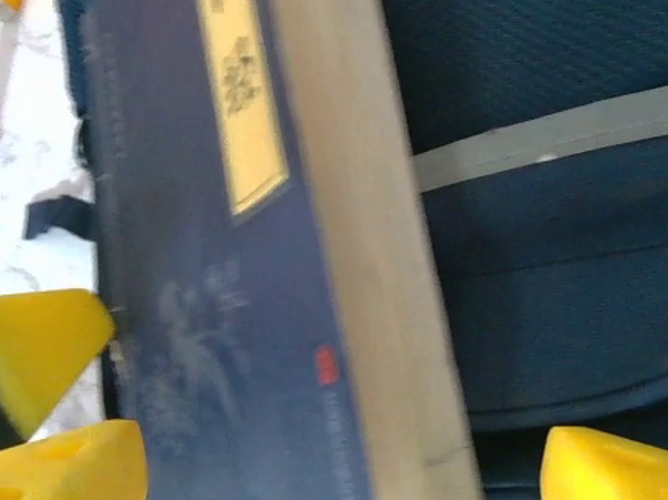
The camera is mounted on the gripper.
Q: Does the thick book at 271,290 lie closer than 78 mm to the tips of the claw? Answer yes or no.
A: Yes
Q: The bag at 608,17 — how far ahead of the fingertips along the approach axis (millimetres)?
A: 62
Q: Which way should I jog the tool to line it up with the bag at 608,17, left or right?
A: right
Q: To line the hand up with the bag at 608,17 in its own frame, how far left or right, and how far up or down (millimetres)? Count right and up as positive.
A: 54, 58
